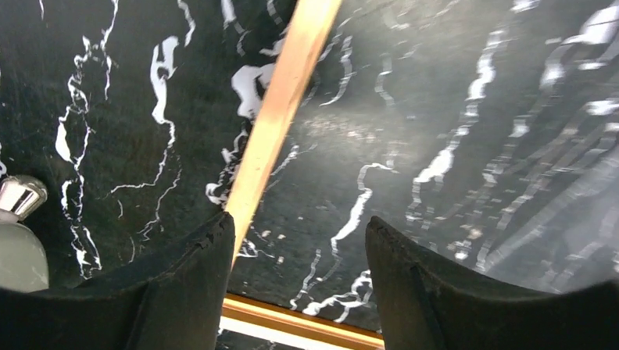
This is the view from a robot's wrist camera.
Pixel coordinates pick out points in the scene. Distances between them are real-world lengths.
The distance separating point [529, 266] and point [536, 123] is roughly 126 millimetres.
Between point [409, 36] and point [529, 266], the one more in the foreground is point [409, 36].
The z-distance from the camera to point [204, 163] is 221 millimetres.
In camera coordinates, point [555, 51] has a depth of 186 millimetres.
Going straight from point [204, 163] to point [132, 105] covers 54 millimetres.
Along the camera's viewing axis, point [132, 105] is 201 millimetres out.
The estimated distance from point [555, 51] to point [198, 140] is 211 millimetres.
